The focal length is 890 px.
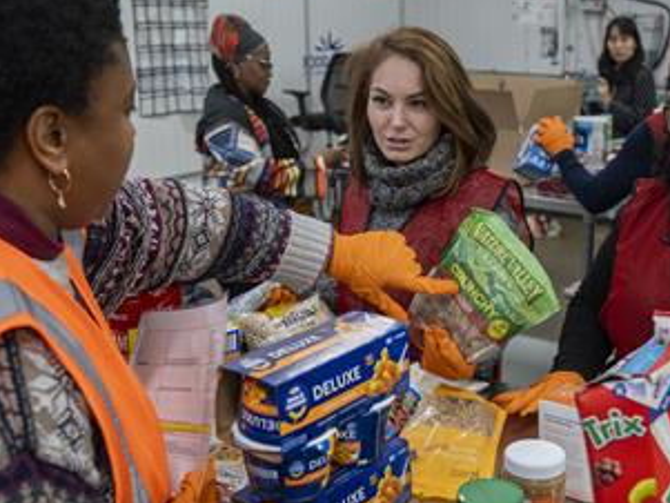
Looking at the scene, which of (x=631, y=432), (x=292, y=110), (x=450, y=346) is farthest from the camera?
(x=292, y=110)

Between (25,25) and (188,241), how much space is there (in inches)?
23.6

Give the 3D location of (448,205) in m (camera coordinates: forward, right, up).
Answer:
(2.11, 0.27, 0.11)

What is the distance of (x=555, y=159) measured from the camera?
11.2 feet

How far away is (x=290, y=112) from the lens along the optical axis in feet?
24.8

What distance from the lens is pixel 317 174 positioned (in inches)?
161

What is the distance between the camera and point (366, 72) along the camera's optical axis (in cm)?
216

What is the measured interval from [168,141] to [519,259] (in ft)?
16.8

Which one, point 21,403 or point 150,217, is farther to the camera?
point 150,217

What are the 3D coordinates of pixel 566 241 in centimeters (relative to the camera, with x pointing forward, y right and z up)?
(672, 179, 8)

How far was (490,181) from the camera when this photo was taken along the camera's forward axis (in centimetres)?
213

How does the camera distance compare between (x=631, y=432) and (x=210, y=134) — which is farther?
(x=210, y=134)

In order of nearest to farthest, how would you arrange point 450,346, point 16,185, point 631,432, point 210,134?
point 631,432 < point 16,185 < point 450,346 < point 210,134

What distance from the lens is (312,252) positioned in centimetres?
158

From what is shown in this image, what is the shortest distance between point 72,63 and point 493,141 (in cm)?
144

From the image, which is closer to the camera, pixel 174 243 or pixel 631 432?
pixel 631 432

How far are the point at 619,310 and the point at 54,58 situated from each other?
1.27m

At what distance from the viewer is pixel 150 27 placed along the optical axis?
20.1 feet

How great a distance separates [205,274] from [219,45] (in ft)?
11.3

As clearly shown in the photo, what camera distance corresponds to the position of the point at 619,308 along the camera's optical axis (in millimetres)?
1774

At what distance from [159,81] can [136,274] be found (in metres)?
5.03

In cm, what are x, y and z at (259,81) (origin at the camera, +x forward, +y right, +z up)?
(480, -38, 89)

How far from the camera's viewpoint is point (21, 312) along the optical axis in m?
0.84
